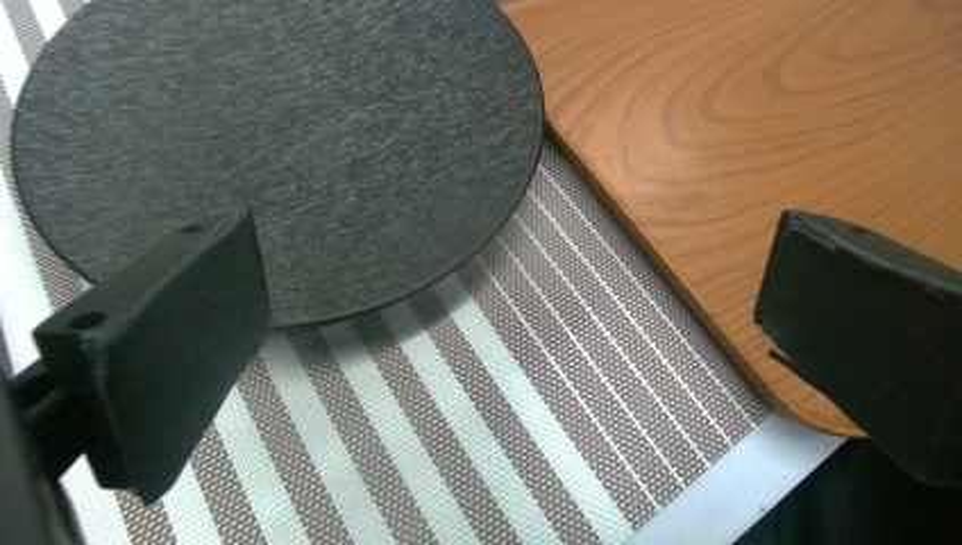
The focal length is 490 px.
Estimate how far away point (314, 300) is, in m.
0.17
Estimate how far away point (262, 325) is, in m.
0.09
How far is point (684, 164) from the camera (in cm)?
23.1
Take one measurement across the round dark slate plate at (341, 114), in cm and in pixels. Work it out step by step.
Physical size: about 19.4 cm
Edge pixels: (14, 162), (534, 162)
Size in the image = 534 - 14 = 520 px
